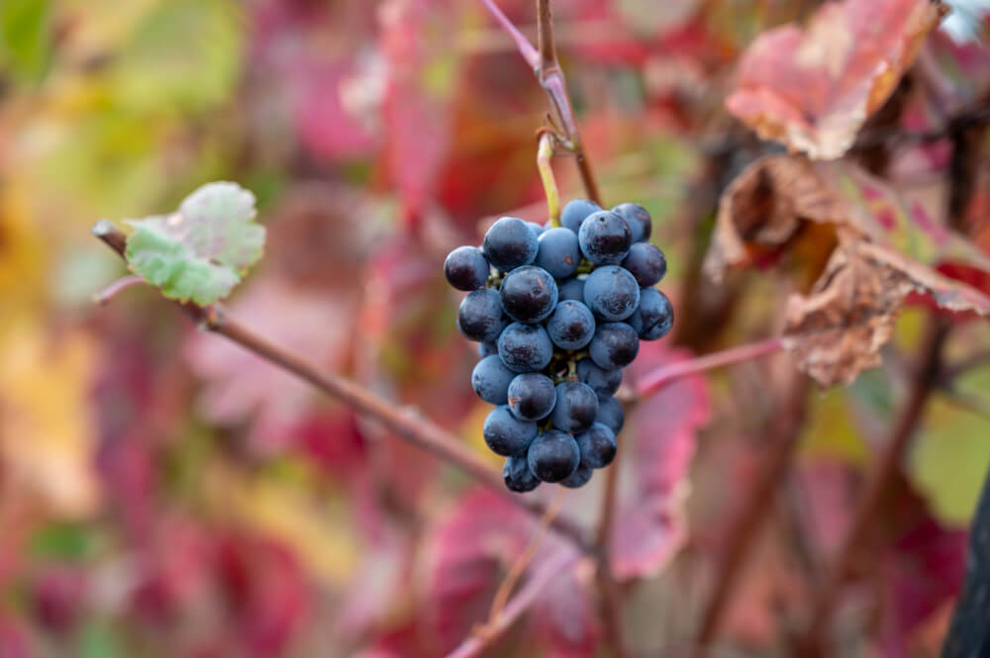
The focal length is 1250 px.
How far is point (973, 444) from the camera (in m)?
0.491
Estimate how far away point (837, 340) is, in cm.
31.9
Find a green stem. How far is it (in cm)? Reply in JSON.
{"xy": [548, 177], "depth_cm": 27.1}
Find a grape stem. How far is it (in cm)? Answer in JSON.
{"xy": [362, 402], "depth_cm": 33.9}
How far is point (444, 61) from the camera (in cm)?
46.0
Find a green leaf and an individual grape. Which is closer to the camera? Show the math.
Green leaf: at (198, 244), depth: about 31.3 cm
Individual grape: at (529, 294), depth: about 25.8 cm
Compare the depths: 25.8 < 31.3
Closer: individual grape
